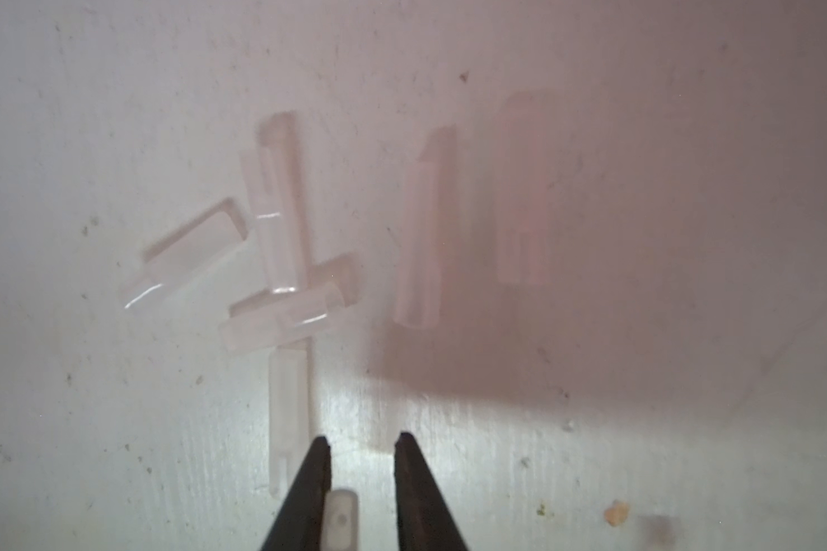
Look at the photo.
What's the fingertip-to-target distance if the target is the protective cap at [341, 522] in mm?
approx. 26 mm
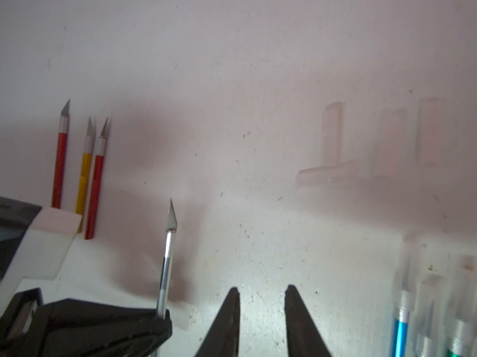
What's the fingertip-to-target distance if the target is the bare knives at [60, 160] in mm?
approx. 328 mm
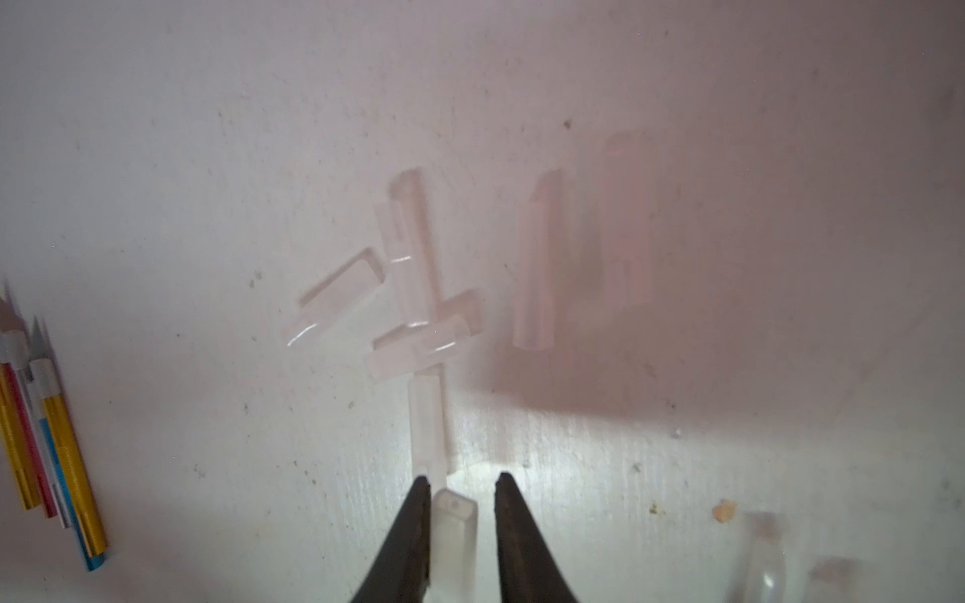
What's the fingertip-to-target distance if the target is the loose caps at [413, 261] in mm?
approx. 72 mm
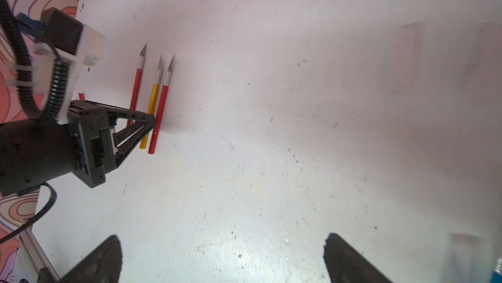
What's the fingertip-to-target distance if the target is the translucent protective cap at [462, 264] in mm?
approx. 152 mm
